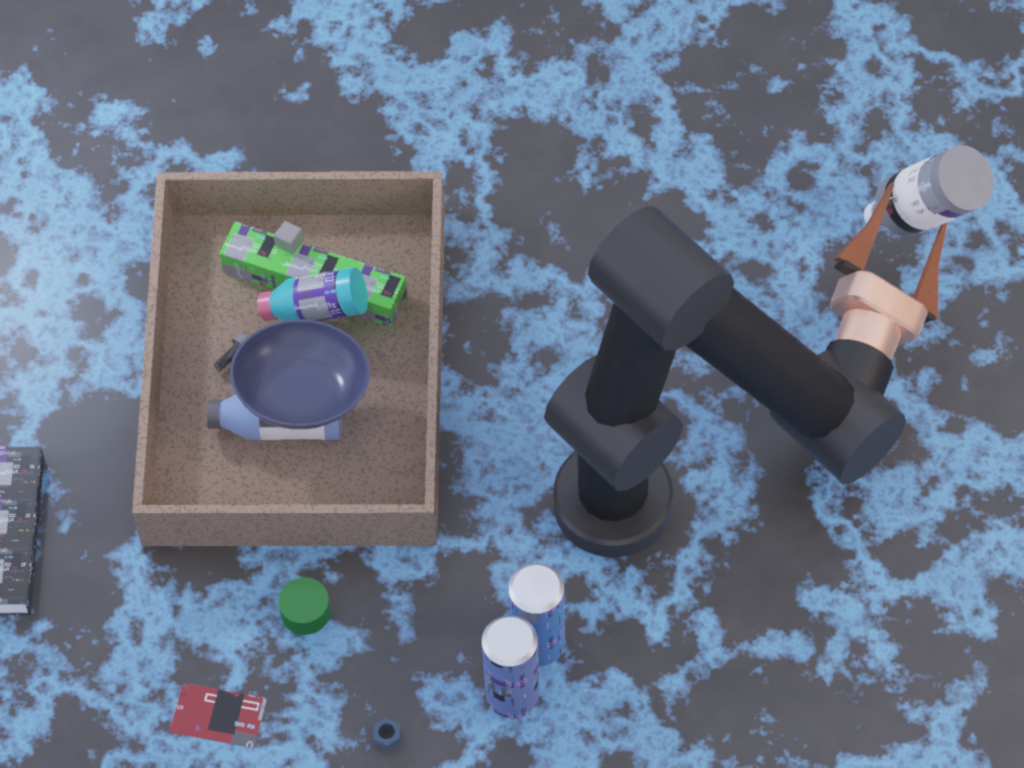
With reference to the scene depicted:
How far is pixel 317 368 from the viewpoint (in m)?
3.451

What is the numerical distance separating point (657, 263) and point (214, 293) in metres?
0.664

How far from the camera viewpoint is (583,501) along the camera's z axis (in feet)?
11.090

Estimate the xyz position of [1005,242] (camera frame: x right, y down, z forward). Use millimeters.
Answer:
(522, -150, 3567)

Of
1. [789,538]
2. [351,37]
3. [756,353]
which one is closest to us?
[756,353]

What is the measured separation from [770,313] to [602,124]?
0.294 m

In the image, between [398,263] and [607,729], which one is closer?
[607,729]

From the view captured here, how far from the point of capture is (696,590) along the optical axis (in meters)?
3.380

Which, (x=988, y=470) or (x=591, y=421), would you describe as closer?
(x=591, y=421)

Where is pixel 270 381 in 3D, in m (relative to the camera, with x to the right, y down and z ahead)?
(-0.246, -0.003, 3.437)

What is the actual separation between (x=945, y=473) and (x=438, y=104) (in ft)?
2.277

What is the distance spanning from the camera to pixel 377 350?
3518mm

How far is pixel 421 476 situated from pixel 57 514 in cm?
37.3

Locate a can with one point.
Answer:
[540, 607]

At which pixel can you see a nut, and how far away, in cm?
[383, 726], 330.8 cm

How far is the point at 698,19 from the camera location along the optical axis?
3713 millimetres

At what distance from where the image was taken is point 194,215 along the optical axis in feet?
11.821

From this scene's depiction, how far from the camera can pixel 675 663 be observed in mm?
3342

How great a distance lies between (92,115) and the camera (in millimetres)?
3671
